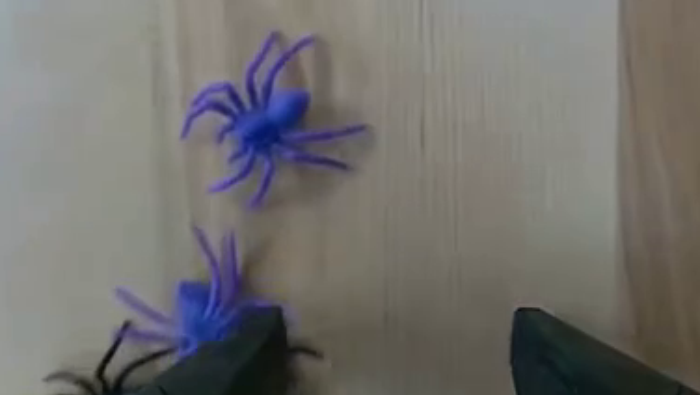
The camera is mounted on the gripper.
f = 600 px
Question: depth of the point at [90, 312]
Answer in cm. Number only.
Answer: 12.1

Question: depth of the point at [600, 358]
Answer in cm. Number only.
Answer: 8.2

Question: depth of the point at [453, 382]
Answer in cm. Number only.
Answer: 11.1

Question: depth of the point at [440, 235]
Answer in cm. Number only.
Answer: 11.1

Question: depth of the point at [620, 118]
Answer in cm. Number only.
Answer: 10.7

